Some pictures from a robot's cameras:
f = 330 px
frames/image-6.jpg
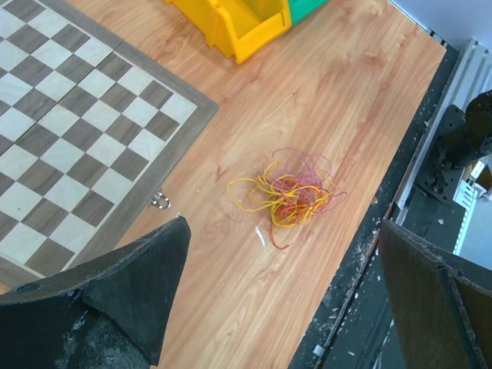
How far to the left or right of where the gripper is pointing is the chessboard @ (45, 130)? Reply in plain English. The lateral shift required before the jaws line up with the chessboard @ (45, 130) is 10.2 inches to the left.
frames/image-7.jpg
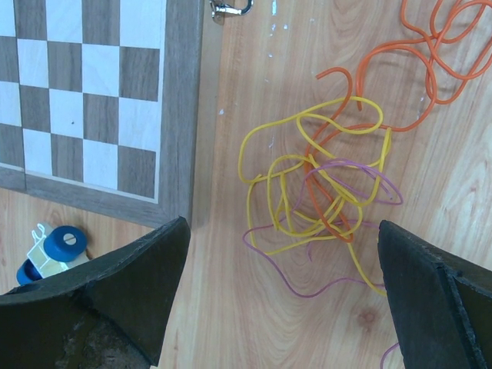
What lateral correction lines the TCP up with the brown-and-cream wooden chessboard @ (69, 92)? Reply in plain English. The arm's lateral step to align the jaws with the brown-and-cream wooden chessboard @ (69, 92) is 5.7 inches to the left.
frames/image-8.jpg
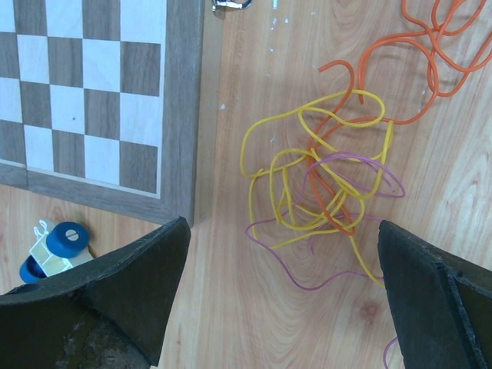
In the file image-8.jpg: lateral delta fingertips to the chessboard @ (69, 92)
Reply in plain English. Laterally, the chessboard @ (69, 92) lies away from the gripper tips by 5.7 inches to the left.
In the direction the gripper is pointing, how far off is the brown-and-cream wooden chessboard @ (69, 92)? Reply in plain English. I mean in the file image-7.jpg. The along-axis distance from the fingertips to the brown-and-cream wooden chessboard @ (69, 92) works out to 4.3 inches.
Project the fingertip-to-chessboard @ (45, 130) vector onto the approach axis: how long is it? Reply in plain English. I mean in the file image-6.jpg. The remaining forward travel before the fingers are even with the chessboard @ (45, 130) is 7.5 inches.
